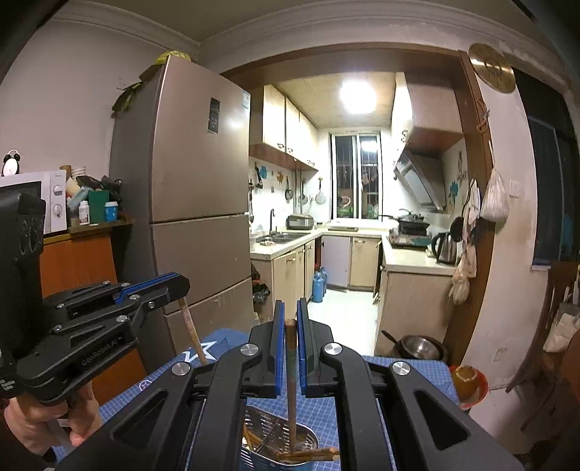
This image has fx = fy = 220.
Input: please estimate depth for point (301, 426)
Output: Approximately 0.8 feet
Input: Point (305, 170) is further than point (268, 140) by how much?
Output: Approximately 4.9 feet
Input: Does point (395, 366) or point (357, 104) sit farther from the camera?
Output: Point (357, 104)
